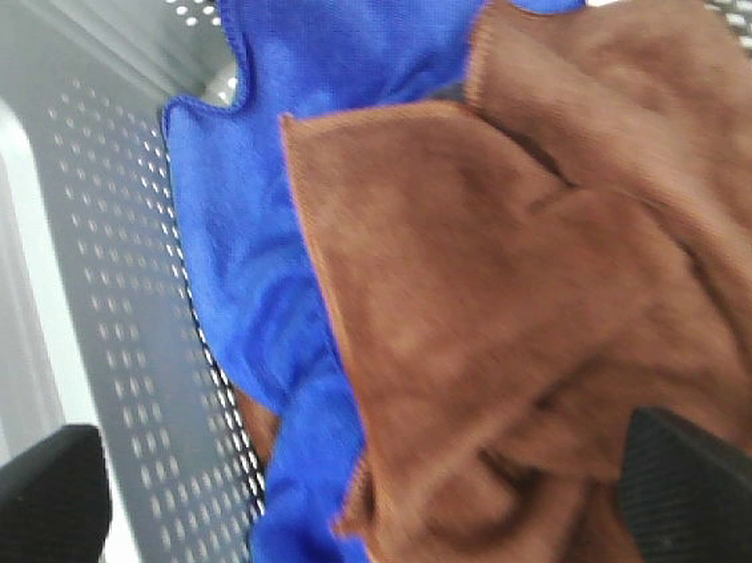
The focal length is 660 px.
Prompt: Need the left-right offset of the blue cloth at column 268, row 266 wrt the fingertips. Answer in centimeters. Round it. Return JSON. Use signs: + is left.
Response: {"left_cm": 4}

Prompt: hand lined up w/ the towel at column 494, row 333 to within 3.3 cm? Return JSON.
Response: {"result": false}

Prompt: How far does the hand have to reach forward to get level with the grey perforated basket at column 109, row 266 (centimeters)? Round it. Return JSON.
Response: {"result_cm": 14}

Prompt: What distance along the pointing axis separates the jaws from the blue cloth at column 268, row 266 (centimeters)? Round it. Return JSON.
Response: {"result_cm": 18}

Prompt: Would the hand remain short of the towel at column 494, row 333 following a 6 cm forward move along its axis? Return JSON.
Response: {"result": true}

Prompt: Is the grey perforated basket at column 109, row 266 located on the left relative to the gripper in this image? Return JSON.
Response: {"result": true}

